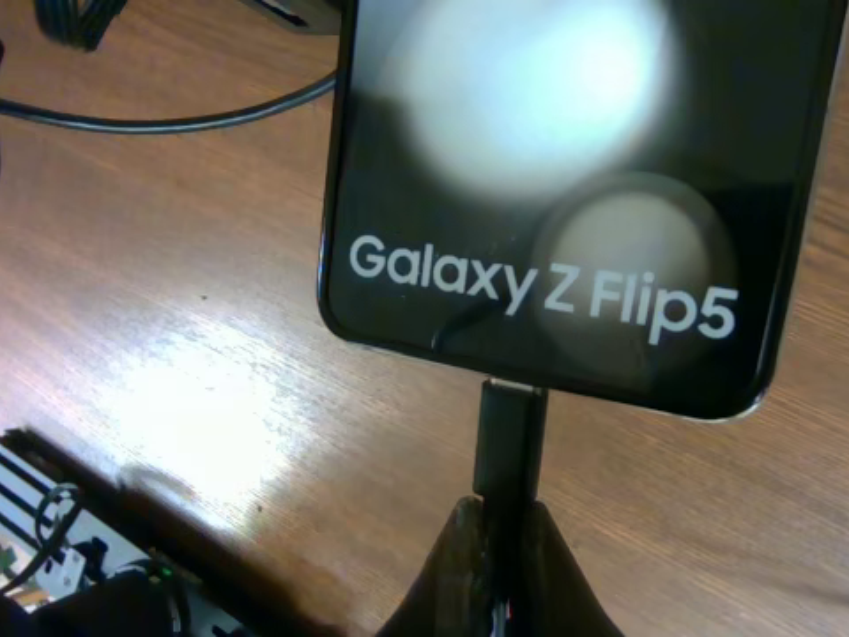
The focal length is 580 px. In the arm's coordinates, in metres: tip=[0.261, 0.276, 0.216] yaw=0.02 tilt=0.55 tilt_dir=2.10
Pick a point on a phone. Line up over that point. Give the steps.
Phone: at (577, 138)
Where the gripper would land: (633, 401)
Error right in the picture ≈ 0.014 m, after correcting for the viewing angle (in raw pixels, the point is left of the landing spot)
Error up in the picture ≈ 0.058 m
Picture right, in the arm's axes = (cos(yaw), sin(yaw)) = (cos(0.02), sin(0.02)) = (1.000, 0.020)
Picture up, in the arm's axes = (-sin(yaw), cos(yaw)) = (-0.020, 1.000)
Move = error right * picture right + error up * picture up = 0.014 * (1.000, 0.020) + 0.058 * (-0.020, 1.000) = (0.013, 0.058) m
Target = tip + move = (0.261, 0.276) + (0.013, 0.058) = (0.274, 0.334) m
Distance to move = sqrt(0.013^2 + 0.058^2) = 0.059 m
Already lined up (within 0.02 m)? 0.059 >= 0.02, so no
